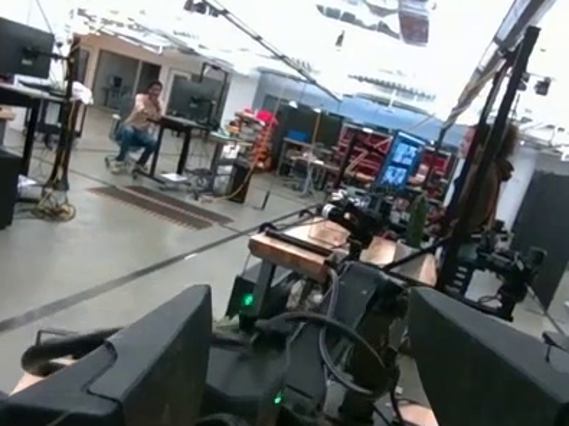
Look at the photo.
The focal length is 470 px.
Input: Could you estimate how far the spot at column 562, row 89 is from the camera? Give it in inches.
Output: 187.7in
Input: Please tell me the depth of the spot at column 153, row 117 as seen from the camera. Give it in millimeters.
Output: 5595mm
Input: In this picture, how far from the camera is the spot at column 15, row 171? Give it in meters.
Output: 3.286m
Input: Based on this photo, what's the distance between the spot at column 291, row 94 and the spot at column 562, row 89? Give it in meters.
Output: 2.834m
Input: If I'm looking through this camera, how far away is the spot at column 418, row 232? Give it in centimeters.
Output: 203.7cm
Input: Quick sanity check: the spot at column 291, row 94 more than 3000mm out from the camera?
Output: Yes
